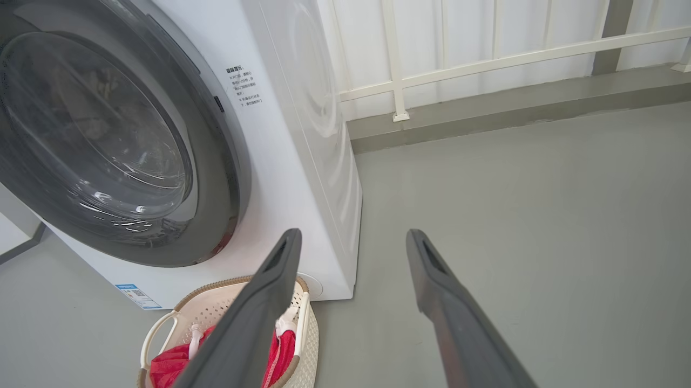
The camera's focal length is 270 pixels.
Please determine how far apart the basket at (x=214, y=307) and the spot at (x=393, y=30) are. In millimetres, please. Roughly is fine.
About 1109 mm apart.

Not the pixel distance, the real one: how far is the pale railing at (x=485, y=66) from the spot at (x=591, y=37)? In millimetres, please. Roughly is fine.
Roughly 442 mm in a straight line.

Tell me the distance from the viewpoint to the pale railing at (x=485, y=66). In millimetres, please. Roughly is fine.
Roughly 1058 mm.

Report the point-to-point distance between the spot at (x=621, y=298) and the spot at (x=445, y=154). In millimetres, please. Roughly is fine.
approx 671 mm

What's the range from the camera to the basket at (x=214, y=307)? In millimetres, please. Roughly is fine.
Roughly 571 mm.

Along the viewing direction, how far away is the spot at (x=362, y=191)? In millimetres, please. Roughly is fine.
Around 949 mm.

